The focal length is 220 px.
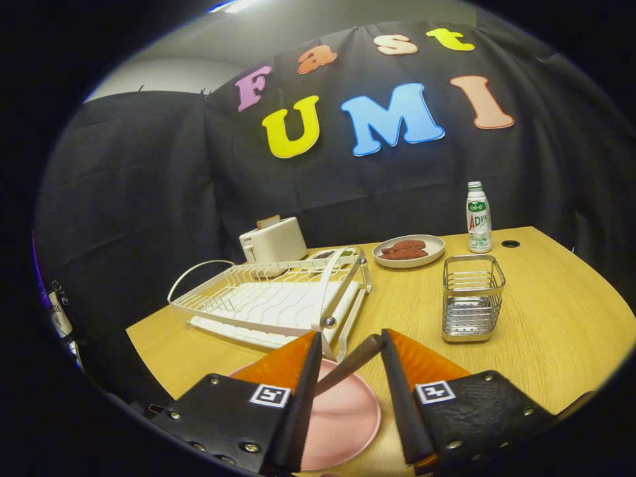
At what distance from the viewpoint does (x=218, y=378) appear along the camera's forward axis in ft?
0.227

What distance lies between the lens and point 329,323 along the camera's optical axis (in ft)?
0.726

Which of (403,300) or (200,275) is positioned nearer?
(403,300)

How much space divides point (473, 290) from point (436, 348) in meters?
0.099

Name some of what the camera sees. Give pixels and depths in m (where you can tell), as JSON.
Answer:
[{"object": "small bottle", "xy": [478, 217], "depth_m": 0.391}, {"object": "white dish rack", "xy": [271, 301], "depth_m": 0.453}, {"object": "pink plate", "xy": [344, 424]}, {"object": "metal basket", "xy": [472, 298]}, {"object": "white toaster", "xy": [273, 240], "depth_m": 0.635}, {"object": "wooden table", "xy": [556, 331]}]

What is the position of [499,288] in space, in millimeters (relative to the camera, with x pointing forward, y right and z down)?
(154, 177, 56)

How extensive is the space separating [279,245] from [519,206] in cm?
79.8

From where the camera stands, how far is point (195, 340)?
33.9 centimetres

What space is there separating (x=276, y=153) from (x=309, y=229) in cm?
41.3

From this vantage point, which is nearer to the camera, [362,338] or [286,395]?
[286,395]

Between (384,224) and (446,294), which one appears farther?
(384,224)

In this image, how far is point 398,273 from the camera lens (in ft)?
1.478

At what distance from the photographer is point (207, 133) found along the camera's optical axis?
1005mm

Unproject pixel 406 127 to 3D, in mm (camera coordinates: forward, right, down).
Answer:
(603, 282, -439)

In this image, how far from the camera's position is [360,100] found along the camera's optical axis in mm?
650

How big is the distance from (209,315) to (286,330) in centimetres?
16.3

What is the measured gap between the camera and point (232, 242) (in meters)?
1.145

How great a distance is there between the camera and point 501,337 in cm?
16.4
